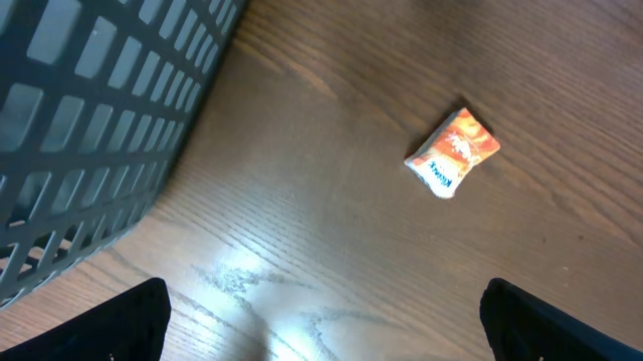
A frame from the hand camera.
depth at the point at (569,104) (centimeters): 33.1
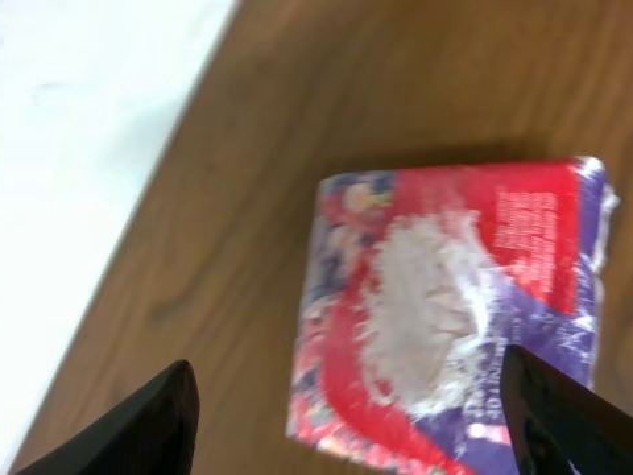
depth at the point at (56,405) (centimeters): 35.1
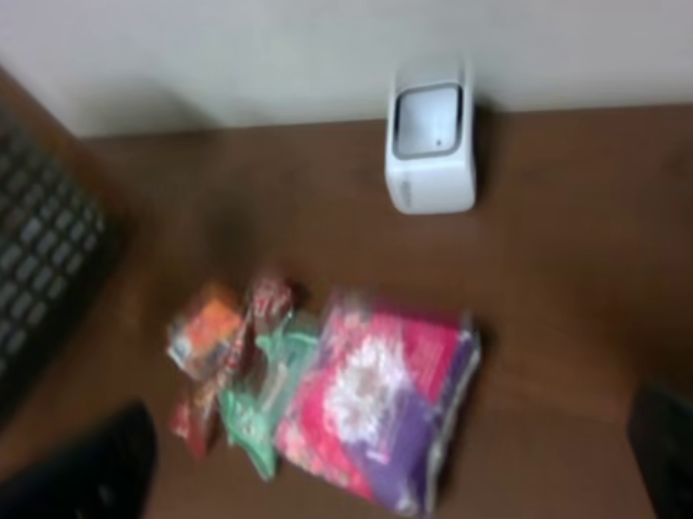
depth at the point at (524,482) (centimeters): 32.1
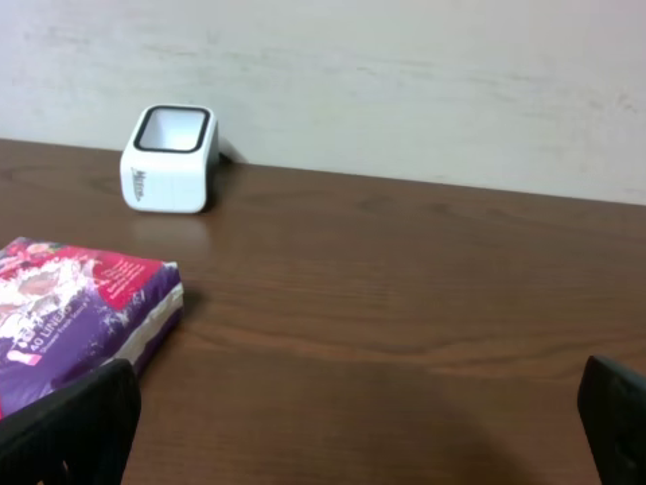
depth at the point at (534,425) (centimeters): 27.4
